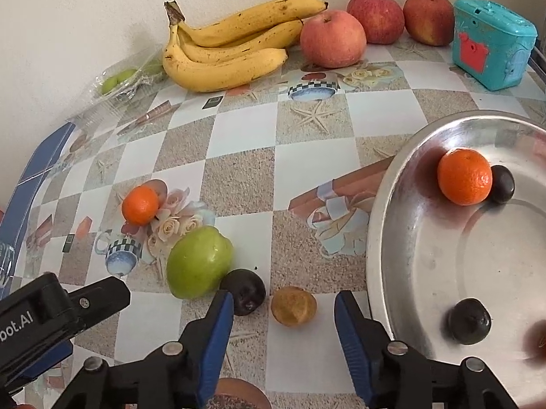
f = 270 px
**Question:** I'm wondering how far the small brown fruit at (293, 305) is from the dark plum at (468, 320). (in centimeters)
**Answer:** 10

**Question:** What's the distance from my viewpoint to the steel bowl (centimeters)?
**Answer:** 15

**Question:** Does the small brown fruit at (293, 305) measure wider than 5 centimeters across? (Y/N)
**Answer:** N

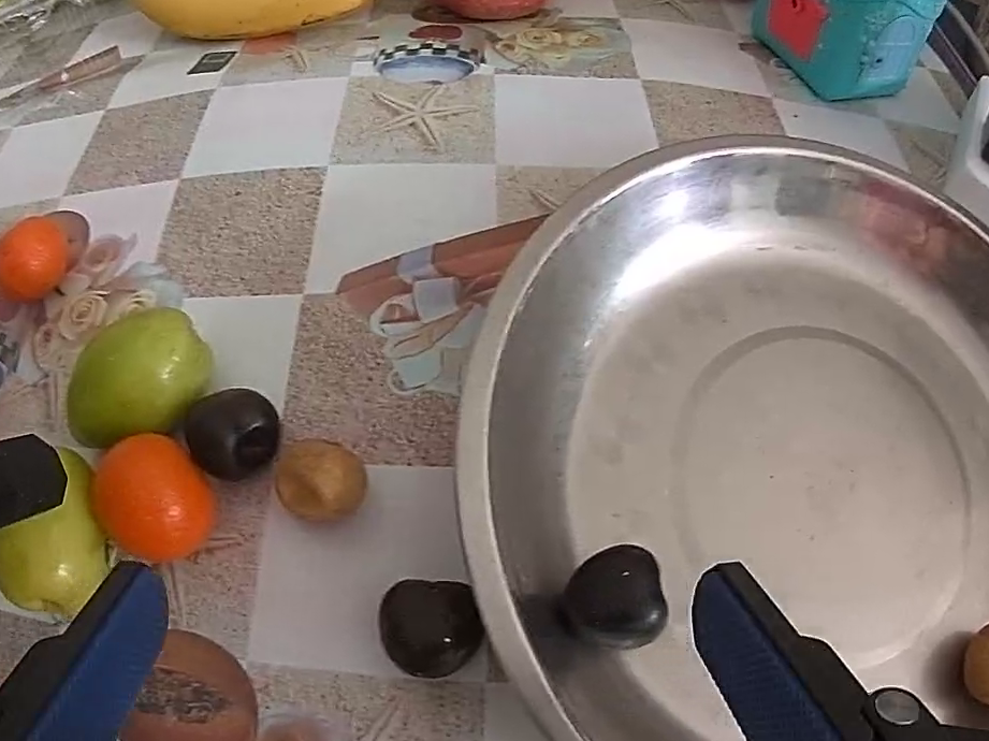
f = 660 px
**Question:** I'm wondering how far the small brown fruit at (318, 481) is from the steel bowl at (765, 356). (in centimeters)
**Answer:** 15

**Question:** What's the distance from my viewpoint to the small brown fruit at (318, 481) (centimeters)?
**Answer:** 17

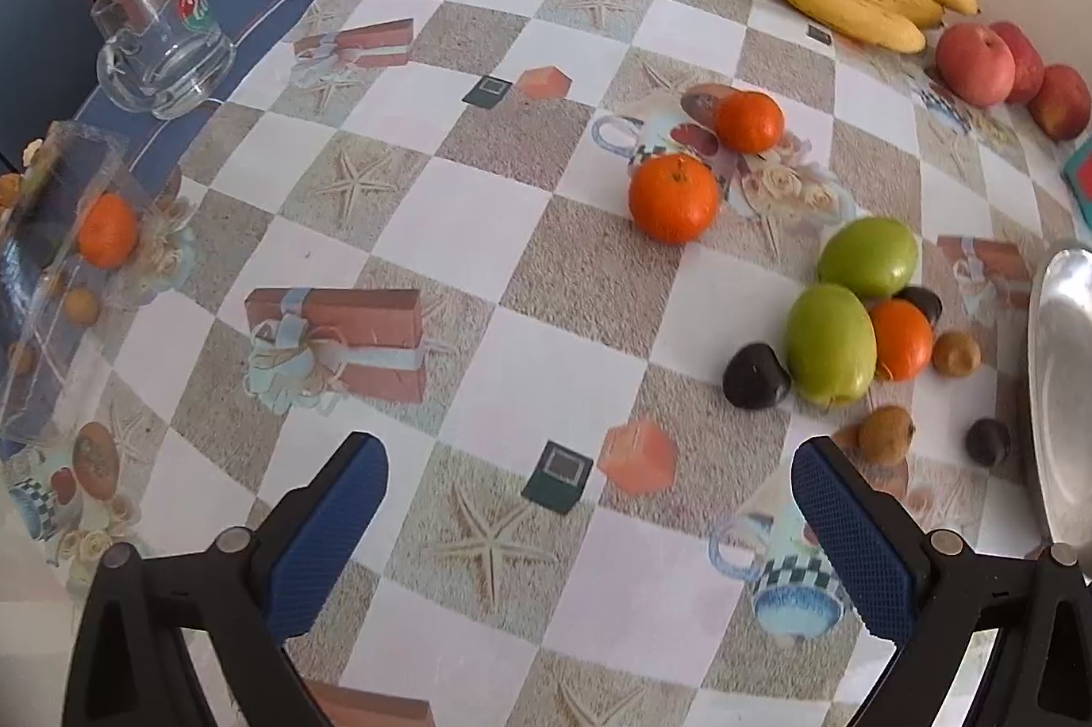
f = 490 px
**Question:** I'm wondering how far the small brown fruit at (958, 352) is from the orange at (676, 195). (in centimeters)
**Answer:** 16

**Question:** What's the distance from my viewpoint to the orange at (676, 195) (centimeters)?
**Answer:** 20

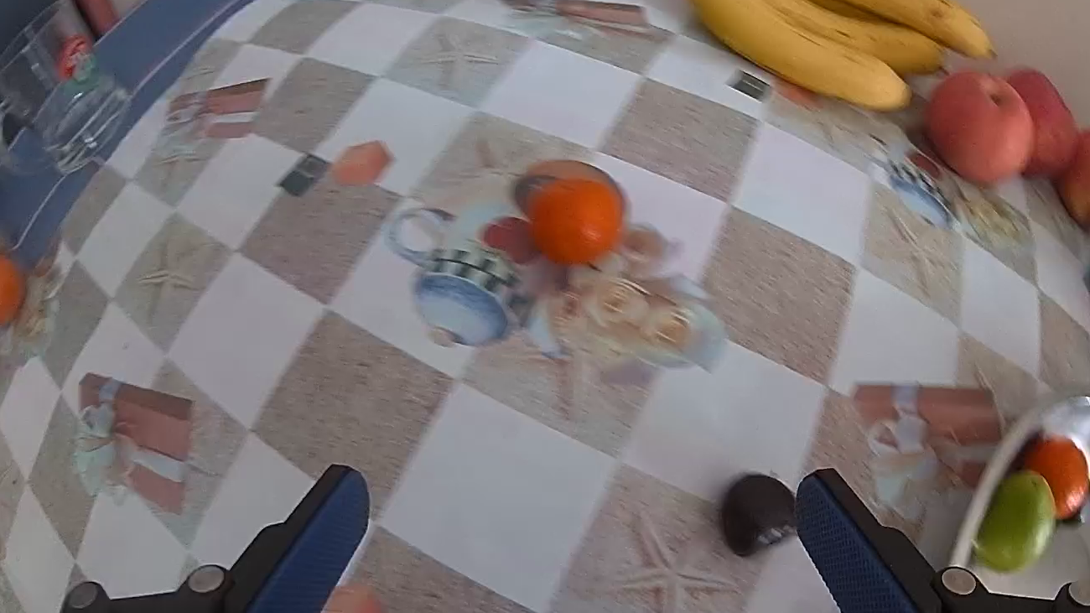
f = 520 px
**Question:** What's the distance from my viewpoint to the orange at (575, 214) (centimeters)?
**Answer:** 19

